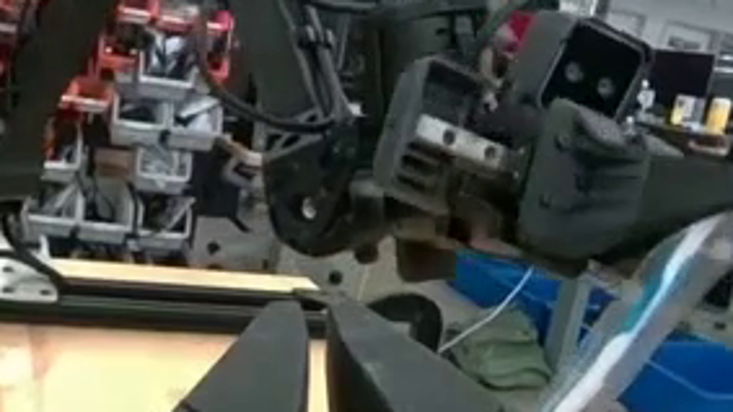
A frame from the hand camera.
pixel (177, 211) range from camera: 2.355 m
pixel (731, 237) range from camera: 0.304 m
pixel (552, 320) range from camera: 3.303 m
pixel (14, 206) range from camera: 0.649 m
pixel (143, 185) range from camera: 2.285 m
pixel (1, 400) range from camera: 0.530 m
